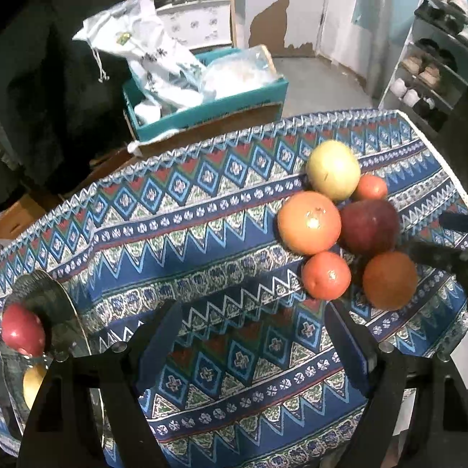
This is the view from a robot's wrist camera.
As far as I can tell, the teal box is 41.0 centimetres from the camera.
The span of the small reddish-orange fruit seen at [326, 275] from edge to edge is 4.6 centimetres.
In this image, the depth of the red apple seen at [370, 223] is roughly 19.7 centimetres.
As far as I can tell, the small reddish-orange fruit seen at [326, 275] is 19.3 centimetres from the camera.
